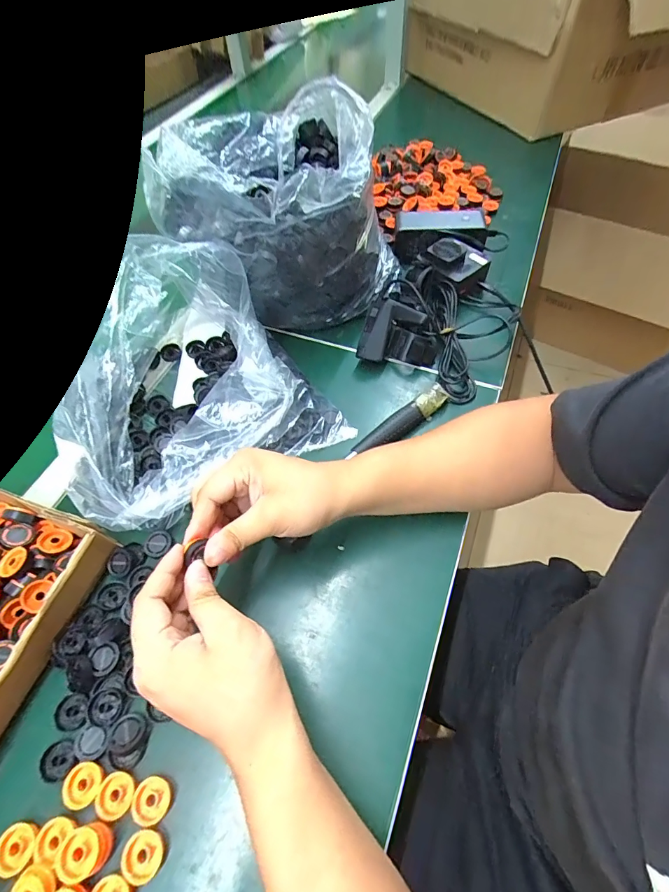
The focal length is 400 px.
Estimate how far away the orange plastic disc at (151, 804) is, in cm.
28.3
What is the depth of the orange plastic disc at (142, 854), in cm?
26.8
